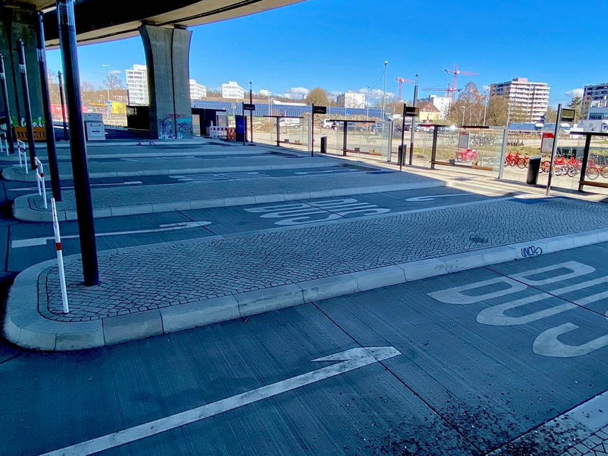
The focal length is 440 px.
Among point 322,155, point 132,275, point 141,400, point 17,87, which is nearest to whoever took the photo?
point 141,400

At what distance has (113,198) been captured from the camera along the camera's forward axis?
1164cm

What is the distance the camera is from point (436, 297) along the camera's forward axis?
560 cm

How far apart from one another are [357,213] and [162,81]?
2933 centimetres

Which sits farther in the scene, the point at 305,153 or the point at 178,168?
the point at 305,153

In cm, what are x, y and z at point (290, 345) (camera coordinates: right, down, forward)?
(-11, 119, 447)

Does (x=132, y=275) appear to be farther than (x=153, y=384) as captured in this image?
Yes

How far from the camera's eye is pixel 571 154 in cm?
2203

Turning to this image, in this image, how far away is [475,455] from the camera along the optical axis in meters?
2.91

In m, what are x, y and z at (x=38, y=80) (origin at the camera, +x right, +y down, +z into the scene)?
(-19.16, -10.86, 34.59)

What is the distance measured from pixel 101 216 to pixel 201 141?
25.3 meters

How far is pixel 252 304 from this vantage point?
521cm

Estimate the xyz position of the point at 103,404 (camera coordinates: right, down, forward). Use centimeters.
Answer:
(-156, 139, 370)

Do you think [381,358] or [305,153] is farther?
[305,153]

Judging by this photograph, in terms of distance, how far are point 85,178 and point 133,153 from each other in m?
20.5

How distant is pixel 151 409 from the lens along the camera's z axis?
142 inches

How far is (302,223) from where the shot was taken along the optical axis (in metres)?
9.36

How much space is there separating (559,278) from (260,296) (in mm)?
4422

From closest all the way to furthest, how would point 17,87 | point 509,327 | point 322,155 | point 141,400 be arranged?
point 141,400
point 509,327
point 322,155
point 17,87

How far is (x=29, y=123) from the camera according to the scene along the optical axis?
45.7 feet

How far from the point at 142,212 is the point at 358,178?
25.7 ft

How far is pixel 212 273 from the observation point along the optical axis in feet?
20.2

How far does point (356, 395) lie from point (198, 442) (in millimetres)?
1257
